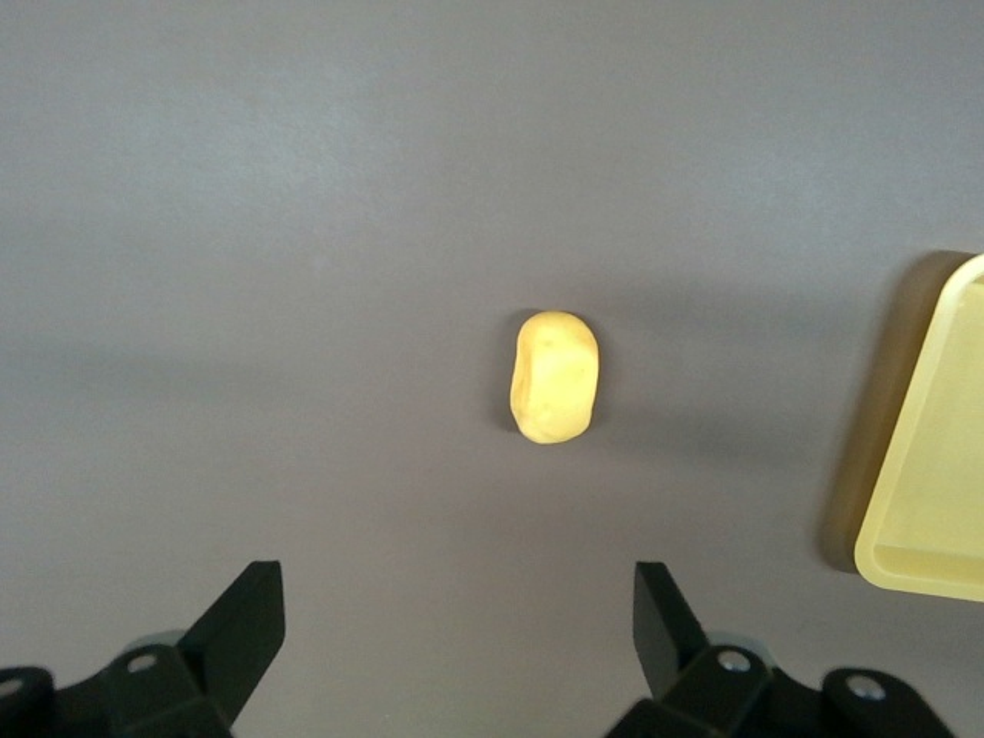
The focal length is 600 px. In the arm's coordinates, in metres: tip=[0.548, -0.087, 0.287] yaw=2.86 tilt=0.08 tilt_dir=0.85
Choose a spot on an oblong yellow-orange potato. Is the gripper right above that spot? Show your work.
Oblong yellow-orange potato: at (555, 375)
Going straight down, the gripper lands at: (496, 397)
Gap right in the image ≈ 0.042 m
Gap up in the image ≈ 0.025 m
Image right, in the arm's axes = (cos(yaw), sin(yaw)) = (cos(2.86), sin(2.86)) = (-0.961, 0.278)
Image up, in the arm's axes = (-sin(yaw), cos(yaw)) = (-0.278, -0.961)
Move = gap right * image right + gap up * image up = 0.042 * (-0.961, 0.278) + 0.025 * (-0.278, -0.961) = (-0.047, -0.012) m
Target = tip + move = (0.548, -0.087) + (-0.047, -0.012) = (0.501, -0.099) m
Length of the move = sqrt((-0.047)^2 + (-0.012)^2) = 0.049 m
Lined up (within 0.02 m)? 0.049 >= 0.02, so no
